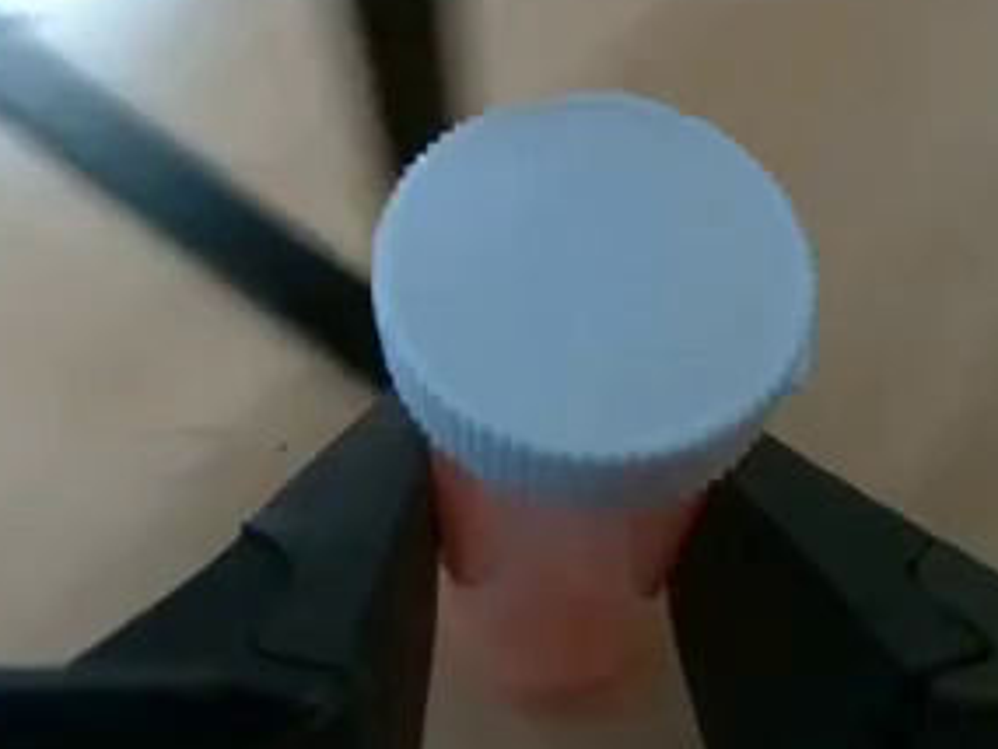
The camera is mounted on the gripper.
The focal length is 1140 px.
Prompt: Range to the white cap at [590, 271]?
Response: About 66 mm.

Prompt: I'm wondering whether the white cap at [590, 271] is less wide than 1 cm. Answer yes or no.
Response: No.

